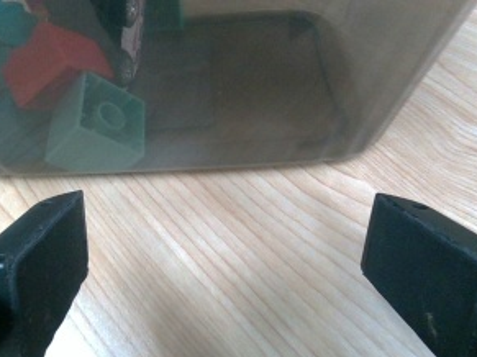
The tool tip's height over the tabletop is 1.1 inches.
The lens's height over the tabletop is 5.0 inches.
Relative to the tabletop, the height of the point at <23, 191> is 0.0 inches.
